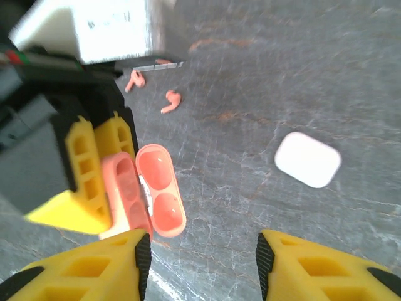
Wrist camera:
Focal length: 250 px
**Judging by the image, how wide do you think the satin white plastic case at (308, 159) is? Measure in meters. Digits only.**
0.060

